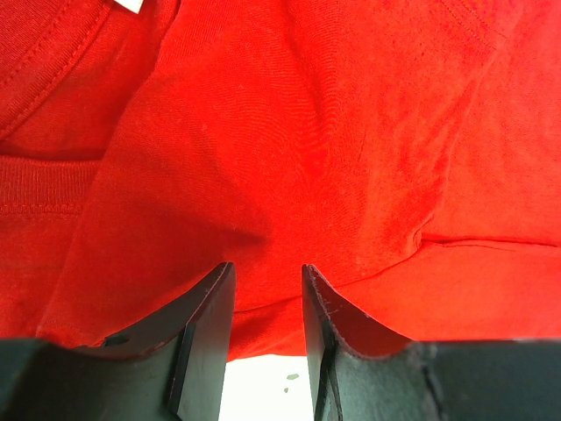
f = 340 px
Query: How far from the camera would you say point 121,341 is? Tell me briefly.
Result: Approximately 6.8 cm.
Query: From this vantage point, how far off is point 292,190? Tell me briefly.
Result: Roughly 16.6 cm.
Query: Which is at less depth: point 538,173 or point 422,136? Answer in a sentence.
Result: I'd say point 422,136.
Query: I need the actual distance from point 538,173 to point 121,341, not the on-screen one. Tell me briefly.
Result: Just about 29.8 cm.
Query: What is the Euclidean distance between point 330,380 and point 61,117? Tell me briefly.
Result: Somewhere around 11.6 cm.
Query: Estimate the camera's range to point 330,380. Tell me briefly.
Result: 6.6 cm, roughly.
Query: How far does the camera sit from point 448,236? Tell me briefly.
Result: About 24.0 cm.
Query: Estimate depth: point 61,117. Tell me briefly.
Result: 11.4 cm from the camera.
